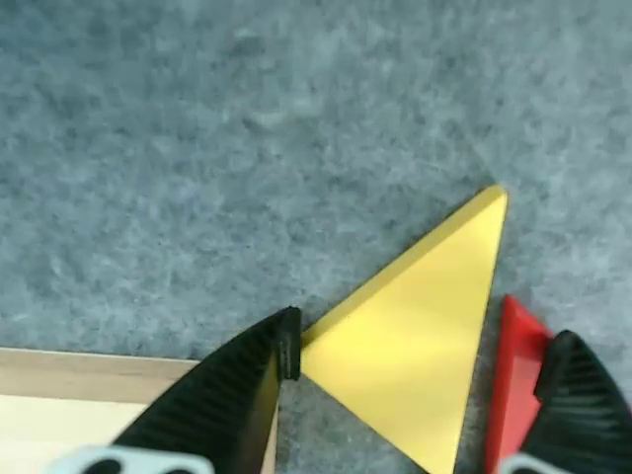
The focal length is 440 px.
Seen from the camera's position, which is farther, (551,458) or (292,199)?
(292,199)

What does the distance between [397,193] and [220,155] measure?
0.043 meters

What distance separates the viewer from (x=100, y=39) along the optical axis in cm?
9.6

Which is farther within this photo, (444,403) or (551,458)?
(444,403)

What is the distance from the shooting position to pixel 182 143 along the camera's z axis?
4.09 inches

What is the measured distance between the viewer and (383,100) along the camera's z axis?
99 mm

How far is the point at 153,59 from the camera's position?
0.097 metres

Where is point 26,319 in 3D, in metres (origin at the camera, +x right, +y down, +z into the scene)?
(-0.084, 0.023, 0.125)

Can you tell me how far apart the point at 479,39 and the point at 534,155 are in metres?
0.029

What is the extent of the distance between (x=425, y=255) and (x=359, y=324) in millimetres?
25

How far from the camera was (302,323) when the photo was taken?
0.406 ft

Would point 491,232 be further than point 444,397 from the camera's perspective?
No

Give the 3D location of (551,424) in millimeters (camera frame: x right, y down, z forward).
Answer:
(42, 35, 83)

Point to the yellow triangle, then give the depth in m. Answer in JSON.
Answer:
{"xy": [413, 326], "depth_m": 0.114}

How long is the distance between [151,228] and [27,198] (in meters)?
0.031

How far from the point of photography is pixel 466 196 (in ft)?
0.354

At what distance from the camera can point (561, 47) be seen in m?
0.095

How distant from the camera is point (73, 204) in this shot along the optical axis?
0.111 meters
